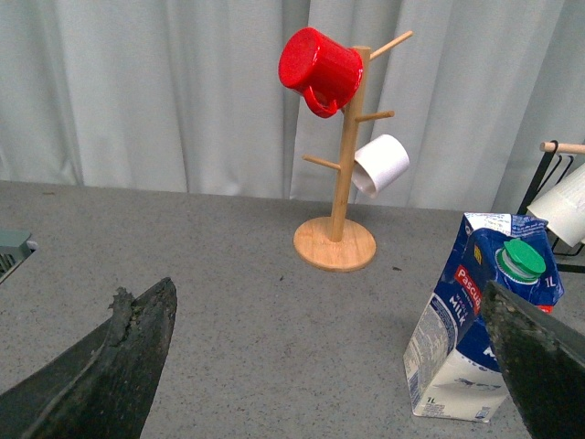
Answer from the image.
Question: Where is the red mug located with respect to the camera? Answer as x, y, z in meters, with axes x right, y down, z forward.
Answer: [0.028, -0.167, 0.374]

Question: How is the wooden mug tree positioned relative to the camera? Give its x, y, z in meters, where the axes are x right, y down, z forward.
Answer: [0.070, -0.082, 0.499]

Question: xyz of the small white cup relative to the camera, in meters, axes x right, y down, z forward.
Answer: [0.125, -0.082, 0.501]

